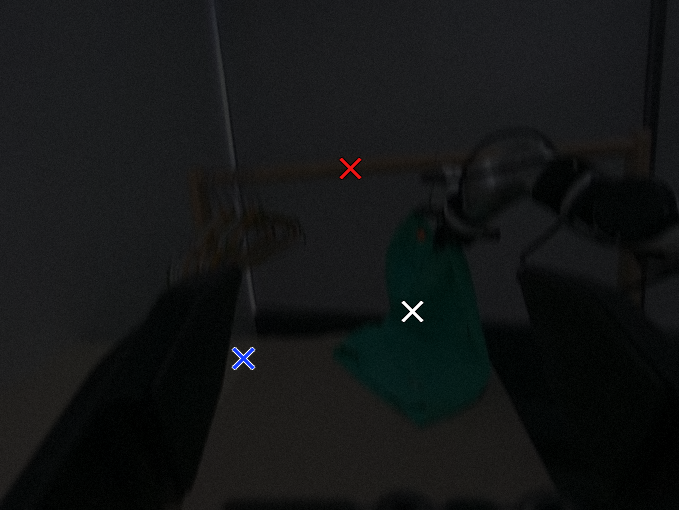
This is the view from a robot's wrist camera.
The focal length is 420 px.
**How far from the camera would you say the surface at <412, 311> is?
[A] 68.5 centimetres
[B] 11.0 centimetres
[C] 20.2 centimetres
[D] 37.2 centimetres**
A

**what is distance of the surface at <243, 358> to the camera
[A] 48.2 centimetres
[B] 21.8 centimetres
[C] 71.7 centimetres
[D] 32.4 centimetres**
C

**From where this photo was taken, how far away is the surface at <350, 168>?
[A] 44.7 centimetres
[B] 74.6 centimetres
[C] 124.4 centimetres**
B

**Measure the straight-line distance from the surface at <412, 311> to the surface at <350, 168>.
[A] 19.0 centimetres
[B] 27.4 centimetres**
B

